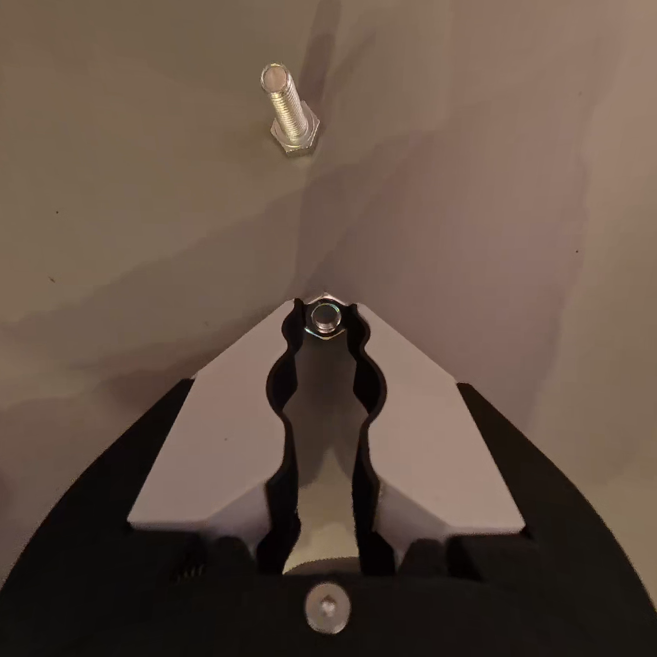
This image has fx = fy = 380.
Operator: How far does the camera sit from the spot at pixel [635, 520]? Round it.
Robot: 0.15 m
Operator: How much distance separates the camera from the spot at pixel [387, 240]? Round it.
Robot: 0.15 m
Operator: Distance of the spot at pixel [624, 143] relative to the spot at pixel [197, 298]? Round it.
Robot: 0.17 m
Operator: The spot at pixel [576, 238] closer than 0.3 m to the lens? Answer yes or no.
Robot: yes
